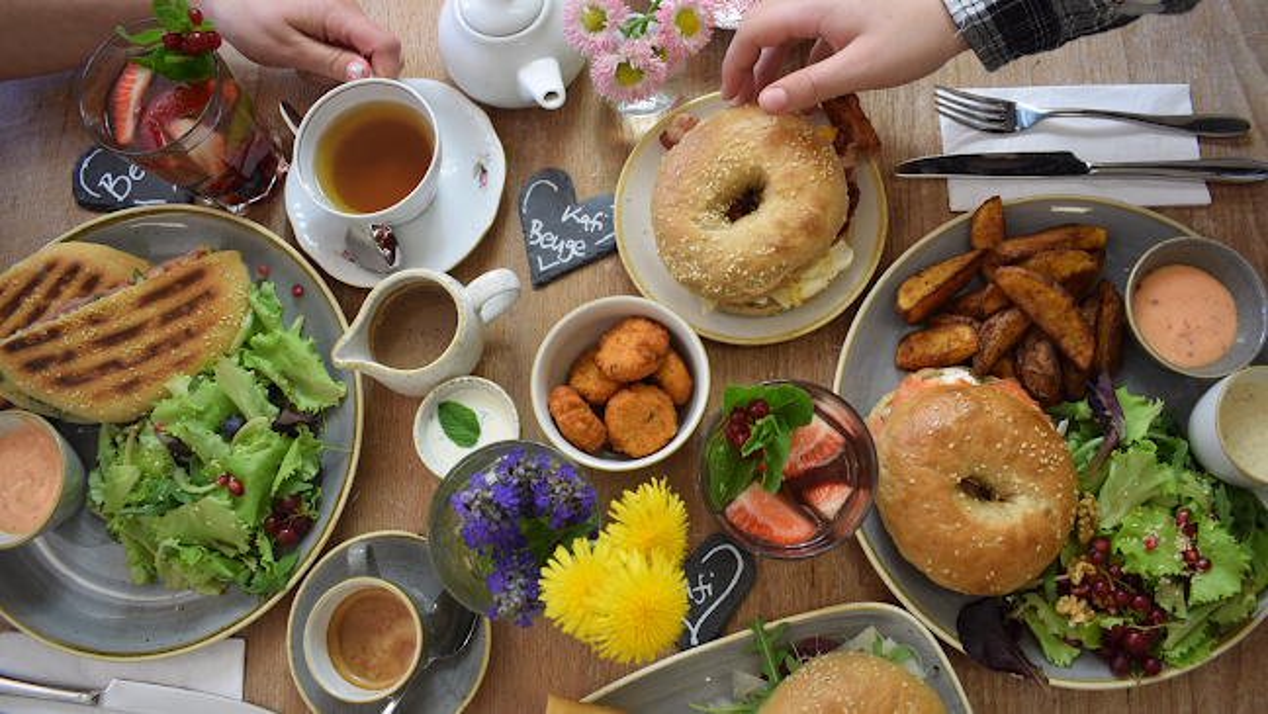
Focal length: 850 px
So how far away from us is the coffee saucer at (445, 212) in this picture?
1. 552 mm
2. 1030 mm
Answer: 1. 552 mm
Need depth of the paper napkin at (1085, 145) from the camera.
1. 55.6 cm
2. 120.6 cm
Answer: 1. 55.6 cm
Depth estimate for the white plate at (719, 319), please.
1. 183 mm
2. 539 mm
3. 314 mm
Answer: 2. 539 mm
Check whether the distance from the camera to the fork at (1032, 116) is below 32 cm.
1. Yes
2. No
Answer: 2. No
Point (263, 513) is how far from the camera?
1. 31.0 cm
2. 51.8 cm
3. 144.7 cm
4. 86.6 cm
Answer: 2. 51.8 cm
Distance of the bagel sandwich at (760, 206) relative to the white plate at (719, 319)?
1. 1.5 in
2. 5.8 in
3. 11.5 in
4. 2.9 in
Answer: 4. 2.9 in
